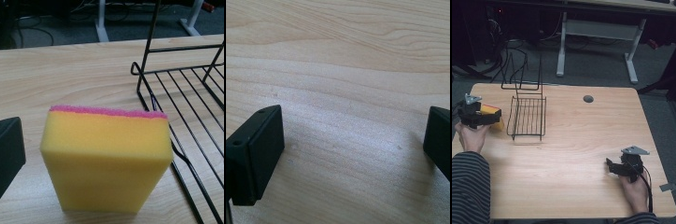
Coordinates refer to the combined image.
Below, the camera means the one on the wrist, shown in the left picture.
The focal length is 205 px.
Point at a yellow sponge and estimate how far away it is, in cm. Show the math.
Pixel: (106, 159)
Endpoints: (43, 157), (171, 162)
Apparent size = sqrt((171 - 43)^2 + (162 - 157)^2) = 128 px
Actual size ≈ 6.6 cm
Distance from the camera = focal length * actual size / apparent size = 205 * 6.6 / 128 = 10.6 cm
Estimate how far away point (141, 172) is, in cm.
11.5
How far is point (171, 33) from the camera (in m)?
1.68
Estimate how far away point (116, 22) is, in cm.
172.7
